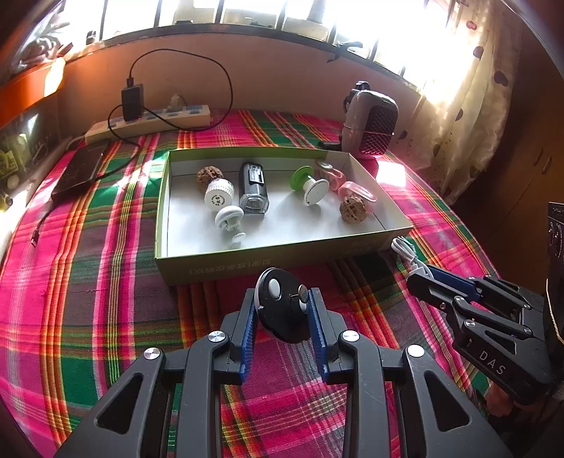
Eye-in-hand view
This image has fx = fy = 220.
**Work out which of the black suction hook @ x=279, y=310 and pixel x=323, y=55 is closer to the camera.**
The black suction hook @ x=279, y=310.

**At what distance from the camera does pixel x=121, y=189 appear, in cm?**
20.1 centimetres.

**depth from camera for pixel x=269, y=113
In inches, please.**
18.3 inches.

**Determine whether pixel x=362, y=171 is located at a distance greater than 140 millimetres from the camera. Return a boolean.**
True

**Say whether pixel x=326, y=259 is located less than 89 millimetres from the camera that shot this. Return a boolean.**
False

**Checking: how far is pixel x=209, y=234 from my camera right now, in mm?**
185 millimetres.

